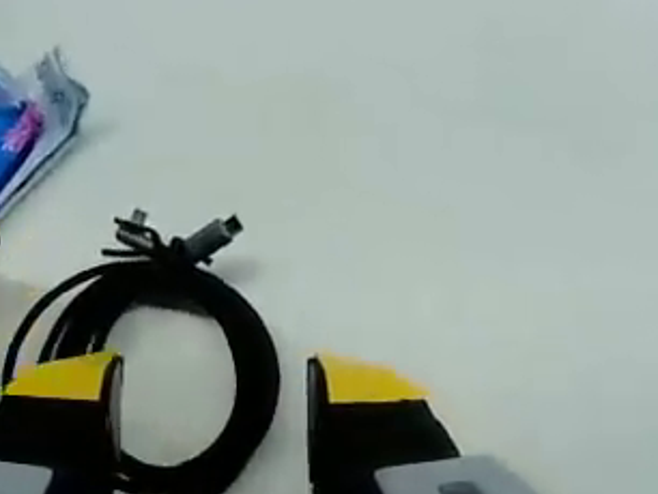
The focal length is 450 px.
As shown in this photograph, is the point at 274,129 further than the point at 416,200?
Yes

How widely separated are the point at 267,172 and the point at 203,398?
0.103 m

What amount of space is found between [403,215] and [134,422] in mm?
135

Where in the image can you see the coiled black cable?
[149, 368]

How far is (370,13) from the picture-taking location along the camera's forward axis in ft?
0.801

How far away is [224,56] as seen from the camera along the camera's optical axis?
0.243m

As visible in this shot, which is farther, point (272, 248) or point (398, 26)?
point (398, 26)

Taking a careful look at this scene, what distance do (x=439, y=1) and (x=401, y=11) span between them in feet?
0.090

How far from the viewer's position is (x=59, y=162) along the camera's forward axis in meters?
0.223

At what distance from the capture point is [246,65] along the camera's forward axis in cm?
23.8

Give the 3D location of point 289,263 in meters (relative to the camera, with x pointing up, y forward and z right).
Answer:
(-0.006, 0.183, -0.016)

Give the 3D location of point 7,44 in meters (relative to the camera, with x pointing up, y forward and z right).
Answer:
(0.177, 0.299, -0.282)

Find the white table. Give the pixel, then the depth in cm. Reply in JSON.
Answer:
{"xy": [515, 48], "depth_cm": 21.9}

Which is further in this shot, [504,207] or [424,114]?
[424,114]

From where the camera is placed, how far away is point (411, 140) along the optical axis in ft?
0.663

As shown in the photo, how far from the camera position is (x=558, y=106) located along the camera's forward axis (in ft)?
0.657

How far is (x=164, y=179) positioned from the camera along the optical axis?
0.684 feet

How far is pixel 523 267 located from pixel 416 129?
80 millimetres

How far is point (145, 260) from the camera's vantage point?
177 mm
